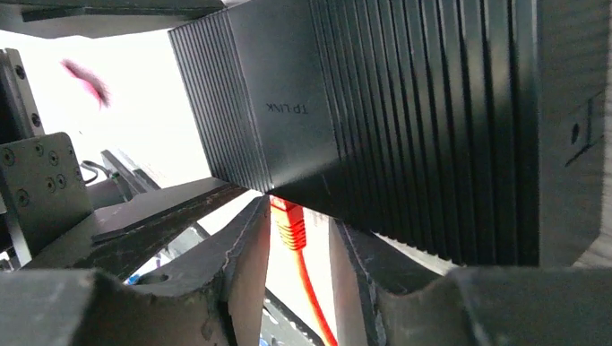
Seen from the camera, of the surface at (216, 130) and the surface at (150, 119) the further one is the surface at (150, 119).
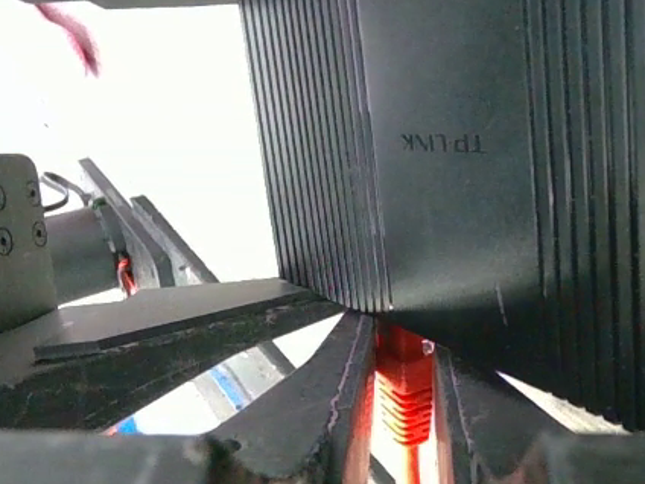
Seen from the camera, of the surface at (390, 47) and the surface at (475, 442) the further one is the surface at (390, 47).
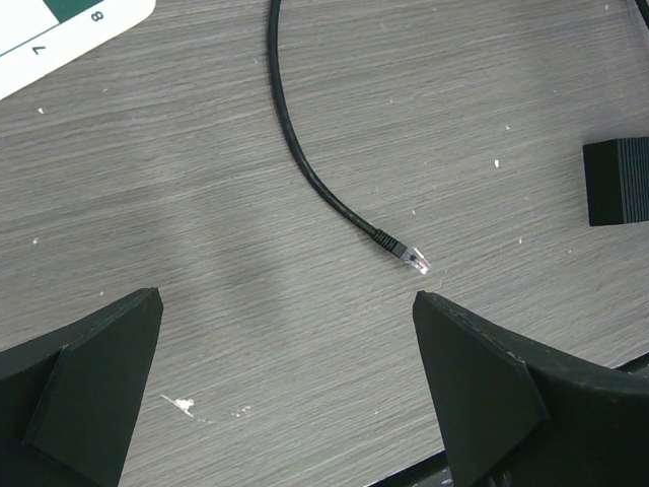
Seen from the camera, of the surface at (542, 260) and the surface at (231, 278) the further one is the surface at (542, 260).
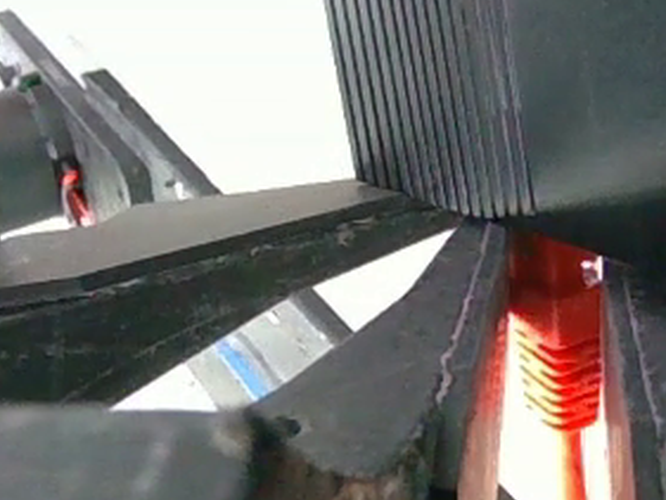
Seen from the camera, of the surface at (333, 306) and the surface at (72, 233) the further one is the surface at (333, 306).
